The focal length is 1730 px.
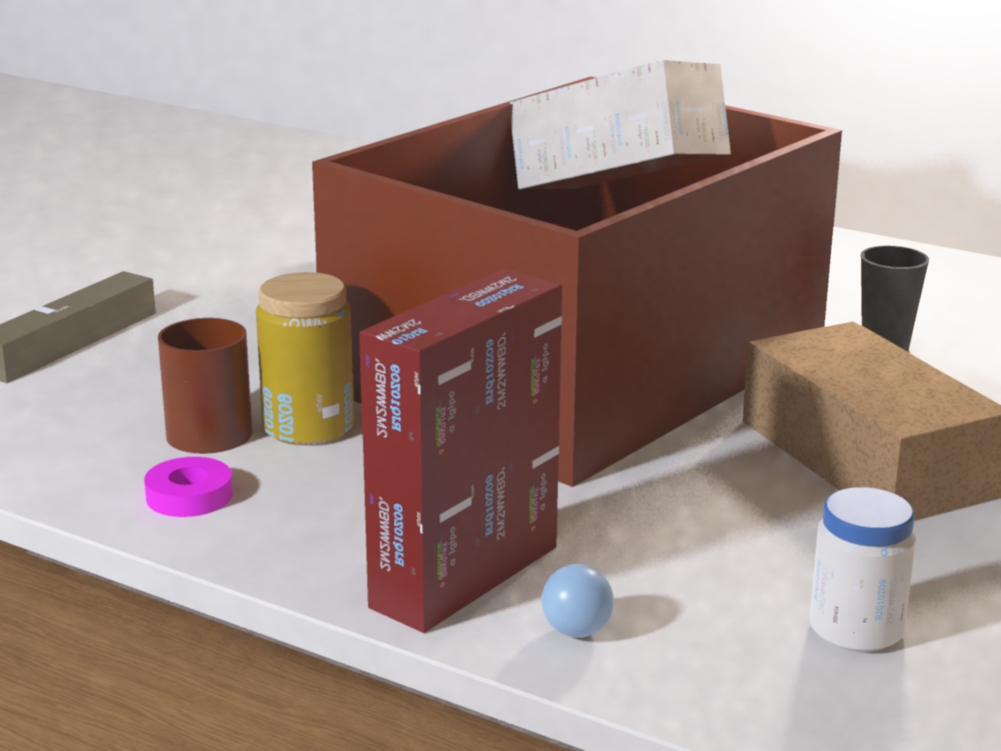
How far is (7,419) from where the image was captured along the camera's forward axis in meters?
1.549

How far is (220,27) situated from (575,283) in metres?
1.216

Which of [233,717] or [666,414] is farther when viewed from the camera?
[233,717]

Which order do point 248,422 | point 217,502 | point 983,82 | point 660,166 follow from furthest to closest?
point 983,82 → point 660,166 → point 248,422 → point 217,502

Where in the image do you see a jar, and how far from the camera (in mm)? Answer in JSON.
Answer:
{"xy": [862, 569], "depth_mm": 1180}

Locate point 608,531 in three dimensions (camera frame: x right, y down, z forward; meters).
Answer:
(0.086, 0.124, 1.367)

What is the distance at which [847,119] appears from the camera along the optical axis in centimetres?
198.0

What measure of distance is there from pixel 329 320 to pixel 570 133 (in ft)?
1.103

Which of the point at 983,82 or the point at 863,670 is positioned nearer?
the point at 863,670

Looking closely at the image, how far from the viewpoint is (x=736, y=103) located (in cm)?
204.5

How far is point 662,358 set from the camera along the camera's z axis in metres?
1.489

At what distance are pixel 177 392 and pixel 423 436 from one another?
1.234 ft

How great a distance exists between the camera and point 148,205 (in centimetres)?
209.4

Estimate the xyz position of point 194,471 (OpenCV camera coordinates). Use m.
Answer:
(-0.253, 0.080, 1.426)

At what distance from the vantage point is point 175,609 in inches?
114.13

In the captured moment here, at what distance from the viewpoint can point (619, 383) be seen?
56.98 inches

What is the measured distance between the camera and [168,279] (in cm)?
186.7

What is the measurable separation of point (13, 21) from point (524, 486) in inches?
65.17
